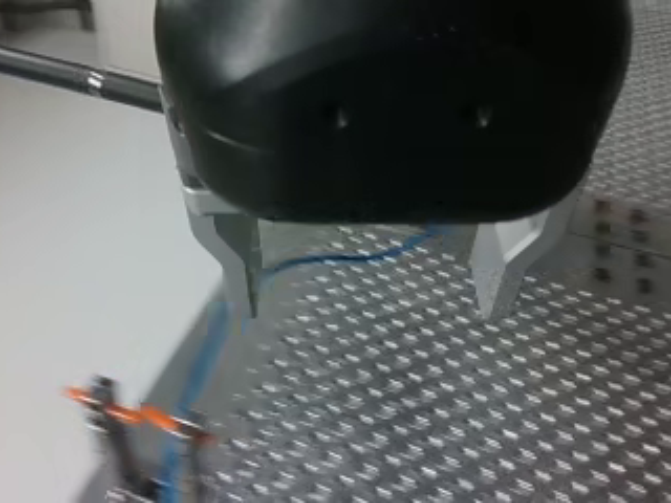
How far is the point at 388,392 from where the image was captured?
0.375 m

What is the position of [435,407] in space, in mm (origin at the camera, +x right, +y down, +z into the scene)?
(58, 91, 371)

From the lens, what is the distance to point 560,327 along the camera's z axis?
1.413ft

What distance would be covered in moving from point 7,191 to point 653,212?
1.489m

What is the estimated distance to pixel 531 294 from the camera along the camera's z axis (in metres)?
0.453

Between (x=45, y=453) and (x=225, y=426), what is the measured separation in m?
0.854

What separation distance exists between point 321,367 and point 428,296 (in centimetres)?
10.0

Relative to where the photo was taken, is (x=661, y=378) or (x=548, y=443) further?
(x=661, y=378)

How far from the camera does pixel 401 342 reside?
0.405 metres

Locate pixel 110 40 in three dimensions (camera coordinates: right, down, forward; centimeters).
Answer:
(-68.0, -63.6, 193.9)

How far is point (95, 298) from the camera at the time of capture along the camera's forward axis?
1.347m

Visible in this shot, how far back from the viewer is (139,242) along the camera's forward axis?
150.1 cm

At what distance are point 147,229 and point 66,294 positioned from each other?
27.0 centimetres

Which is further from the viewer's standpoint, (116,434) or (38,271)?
(38,271)

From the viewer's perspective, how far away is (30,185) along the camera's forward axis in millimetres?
1597

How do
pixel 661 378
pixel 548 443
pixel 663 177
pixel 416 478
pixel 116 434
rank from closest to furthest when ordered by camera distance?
pixel 116 434 → pixel 416 478 → pixel 548 443 → pixel 661 378 → pixel 663 177

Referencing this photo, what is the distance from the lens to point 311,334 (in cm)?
40.4

